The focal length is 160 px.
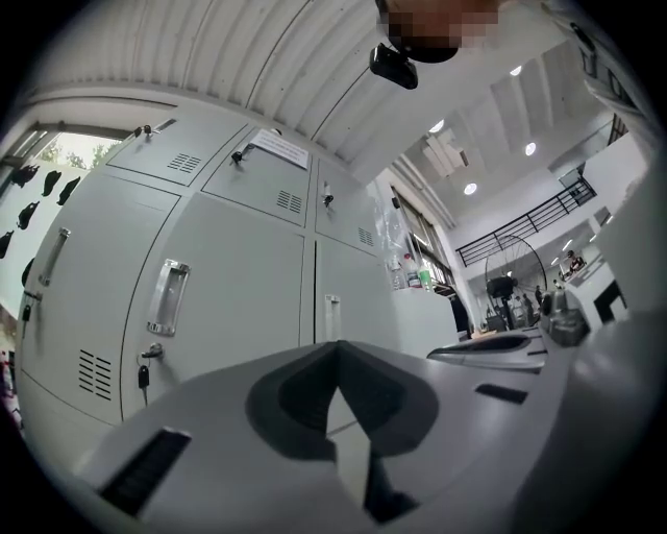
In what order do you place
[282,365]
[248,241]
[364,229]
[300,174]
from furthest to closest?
[364,229]
[300,174]
[248,241]
[282,365]

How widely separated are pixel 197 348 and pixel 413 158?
5.16 metres

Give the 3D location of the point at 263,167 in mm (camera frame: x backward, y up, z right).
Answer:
(-394, 291, -206)

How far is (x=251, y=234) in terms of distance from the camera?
30.2cm

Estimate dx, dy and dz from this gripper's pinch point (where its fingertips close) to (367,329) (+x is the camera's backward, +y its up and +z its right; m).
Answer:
(-0.275, -0.109, 0.079)

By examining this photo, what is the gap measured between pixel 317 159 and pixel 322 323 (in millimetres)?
647

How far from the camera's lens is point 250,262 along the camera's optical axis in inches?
11.01

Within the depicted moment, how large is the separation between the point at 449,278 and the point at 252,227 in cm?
535.4

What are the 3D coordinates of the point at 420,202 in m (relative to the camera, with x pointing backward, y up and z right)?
(-4.438, 2.024, 2.766)

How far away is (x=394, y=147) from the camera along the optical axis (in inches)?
48.59

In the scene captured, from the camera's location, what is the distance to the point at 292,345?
0.864 feet

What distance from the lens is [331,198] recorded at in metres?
0.48

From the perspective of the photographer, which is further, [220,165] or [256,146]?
[256,146]

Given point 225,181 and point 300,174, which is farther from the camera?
point 300,174

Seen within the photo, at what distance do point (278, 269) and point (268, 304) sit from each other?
0.07m

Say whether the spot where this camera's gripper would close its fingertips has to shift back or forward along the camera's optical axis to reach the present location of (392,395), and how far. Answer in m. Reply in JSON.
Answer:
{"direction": "back", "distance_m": 0.049}

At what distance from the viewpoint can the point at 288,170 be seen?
454mm

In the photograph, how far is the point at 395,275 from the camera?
62.2cm

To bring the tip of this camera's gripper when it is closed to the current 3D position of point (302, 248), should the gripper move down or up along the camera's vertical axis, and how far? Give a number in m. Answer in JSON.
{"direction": "up", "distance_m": 0.095}

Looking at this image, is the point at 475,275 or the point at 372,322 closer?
the point at 372,322

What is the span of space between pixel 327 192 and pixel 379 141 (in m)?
1.31

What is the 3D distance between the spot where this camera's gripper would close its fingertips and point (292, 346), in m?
0.20

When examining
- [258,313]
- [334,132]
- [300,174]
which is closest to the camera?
[258,313]

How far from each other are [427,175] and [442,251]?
2.59 meters

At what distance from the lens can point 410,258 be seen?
77.2 centimetres

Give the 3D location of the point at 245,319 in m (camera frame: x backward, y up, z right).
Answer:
(-0.235, -0.089, -0.147)

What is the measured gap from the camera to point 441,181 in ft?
12.90
